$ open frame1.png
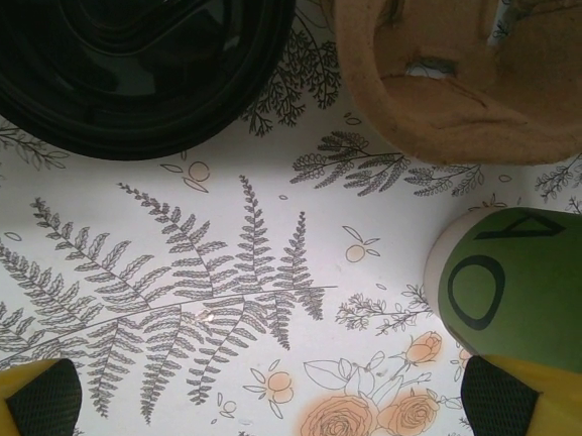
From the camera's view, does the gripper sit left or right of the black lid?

right

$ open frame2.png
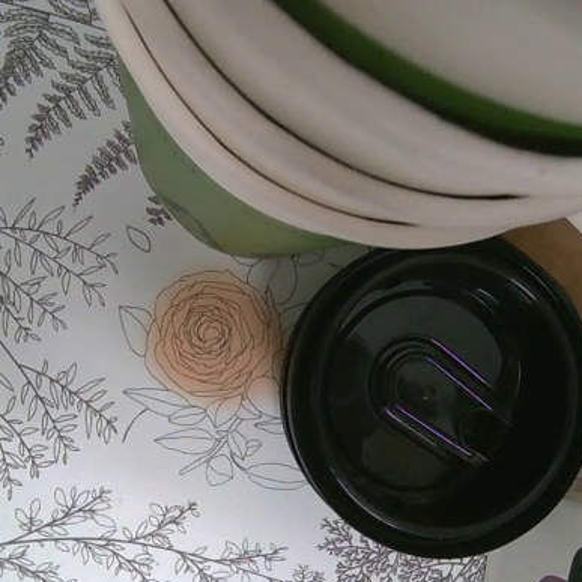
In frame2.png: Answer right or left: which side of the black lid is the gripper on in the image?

left

